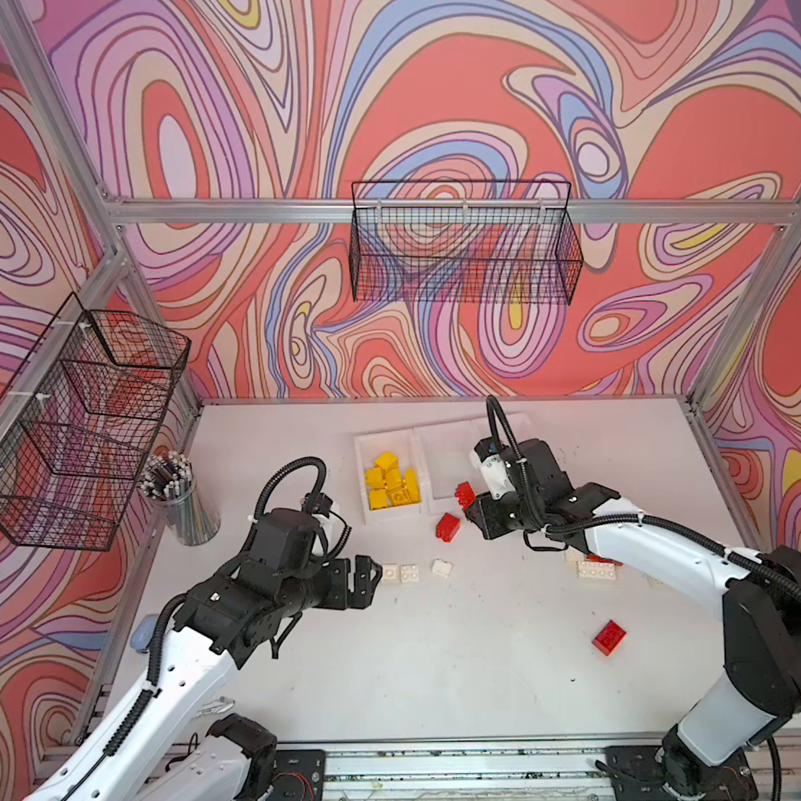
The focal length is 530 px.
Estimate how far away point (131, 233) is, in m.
0.965
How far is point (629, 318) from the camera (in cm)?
113.9
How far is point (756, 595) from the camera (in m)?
0.460
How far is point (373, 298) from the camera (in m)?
1.096
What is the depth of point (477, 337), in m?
1.177
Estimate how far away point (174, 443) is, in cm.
120.9
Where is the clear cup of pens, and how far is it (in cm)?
(168, 479), 88.6 cm
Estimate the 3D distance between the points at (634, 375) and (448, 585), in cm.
69.8
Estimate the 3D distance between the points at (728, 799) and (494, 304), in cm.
91.9
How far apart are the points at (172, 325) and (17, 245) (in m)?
0.387
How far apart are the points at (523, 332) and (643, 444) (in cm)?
36.7
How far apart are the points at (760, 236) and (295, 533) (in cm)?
100.6
